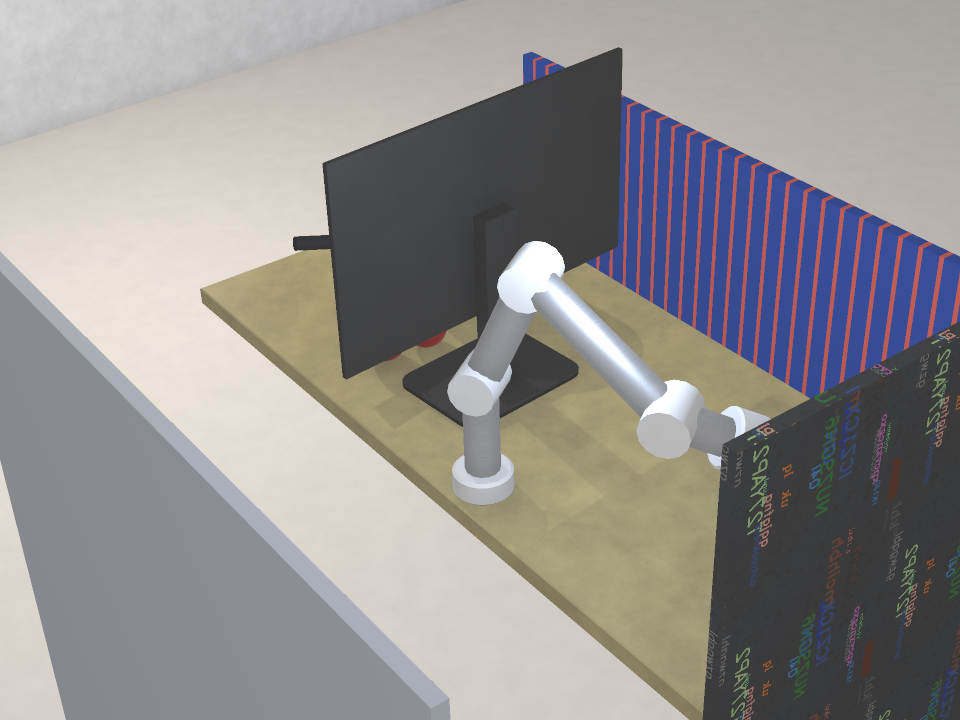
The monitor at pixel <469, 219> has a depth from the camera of two hundred eight centimetres.
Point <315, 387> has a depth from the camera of two hundred twenty-five centimetres.
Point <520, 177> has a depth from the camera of two hundred eleven centimetres.
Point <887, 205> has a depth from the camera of four hundred thirty centimetres.
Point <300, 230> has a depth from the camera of four hundred twenty-eight centimetres.
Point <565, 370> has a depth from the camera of two hundred twenty-four centimetres.
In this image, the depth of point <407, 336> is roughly two hundred nine centimetres.
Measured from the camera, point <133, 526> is one hundred ninety-two centimetres away.
